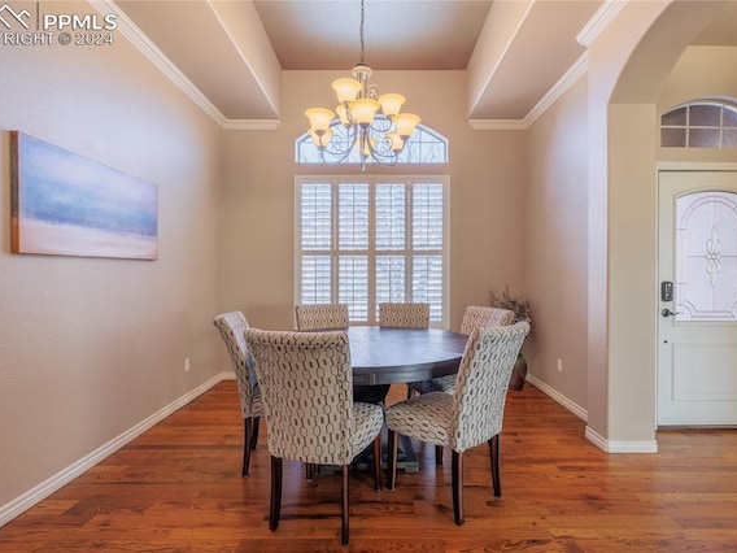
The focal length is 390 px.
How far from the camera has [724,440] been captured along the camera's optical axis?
280cm

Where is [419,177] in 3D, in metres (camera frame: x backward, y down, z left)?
(-4.48, -1.15, -0.60)

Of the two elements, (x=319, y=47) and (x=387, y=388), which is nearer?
(x=387, y=388)

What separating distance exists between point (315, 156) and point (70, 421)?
339cm

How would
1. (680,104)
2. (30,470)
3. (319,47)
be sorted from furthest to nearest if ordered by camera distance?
(319,47), (680,104), (30,470)

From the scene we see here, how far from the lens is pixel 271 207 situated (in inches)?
178

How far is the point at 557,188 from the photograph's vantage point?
372cm

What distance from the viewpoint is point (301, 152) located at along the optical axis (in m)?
4.54

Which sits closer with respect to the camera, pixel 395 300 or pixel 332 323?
pixel 332 323

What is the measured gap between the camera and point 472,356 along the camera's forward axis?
181 centimetres

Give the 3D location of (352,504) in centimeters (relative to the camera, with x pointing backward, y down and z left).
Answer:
(-206, 122, 9)

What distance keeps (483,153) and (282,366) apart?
148 inches

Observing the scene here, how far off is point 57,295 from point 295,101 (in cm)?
326

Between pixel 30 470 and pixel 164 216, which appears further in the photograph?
pixel 164 216

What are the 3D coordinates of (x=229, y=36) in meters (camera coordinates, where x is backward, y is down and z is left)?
(-2.85, -1.76, 1.03)

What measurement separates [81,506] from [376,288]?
10.3 feet

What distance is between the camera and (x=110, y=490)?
2206 millimetres

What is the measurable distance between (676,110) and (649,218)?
1.12 metres

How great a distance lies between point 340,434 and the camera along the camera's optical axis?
68.8 inches

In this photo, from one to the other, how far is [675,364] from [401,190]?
3018 mm

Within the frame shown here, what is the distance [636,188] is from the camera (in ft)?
8.53

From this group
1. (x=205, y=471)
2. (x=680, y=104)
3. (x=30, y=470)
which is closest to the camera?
(x=30, y=470)

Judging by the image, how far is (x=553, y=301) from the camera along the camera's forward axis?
3.76 meters
